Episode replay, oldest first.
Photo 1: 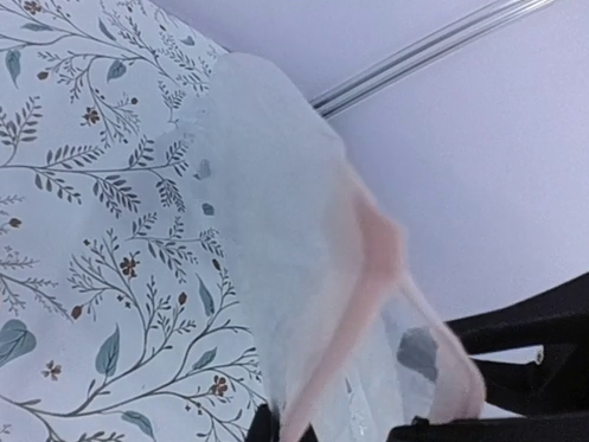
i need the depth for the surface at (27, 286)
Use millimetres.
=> 182
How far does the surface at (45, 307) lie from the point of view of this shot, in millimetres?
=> 187
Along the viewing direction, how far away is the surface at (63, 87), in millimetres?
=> 244
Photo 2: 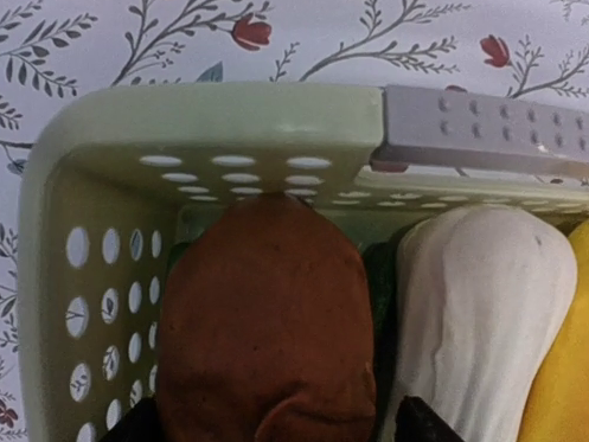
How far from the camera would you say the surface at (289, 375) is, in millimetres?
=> 81
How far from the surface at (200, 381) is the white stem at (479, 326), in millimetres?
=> 68
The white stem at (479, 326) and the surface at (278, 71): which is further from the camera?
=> surface at (278, 71)
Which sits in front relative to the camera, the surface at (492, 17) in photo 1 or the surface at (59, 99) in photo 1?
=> surface at (59, 99) in photo 1
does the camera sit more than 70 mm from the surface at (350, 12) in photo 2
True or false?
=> true
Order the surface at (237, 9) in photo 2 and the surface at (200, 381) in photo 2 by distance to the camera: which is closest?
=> surface at (200, 381) in photo 2
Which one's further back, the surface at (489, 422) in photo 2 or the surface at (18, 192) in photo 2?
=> surface at (18, 192) in photo 2
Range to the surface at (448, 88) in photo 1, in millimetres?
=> 576
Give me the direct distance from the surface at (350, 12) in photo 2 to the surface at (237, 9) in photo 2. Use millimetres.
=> 46
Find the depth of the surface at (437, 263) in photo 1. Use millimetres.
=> 553
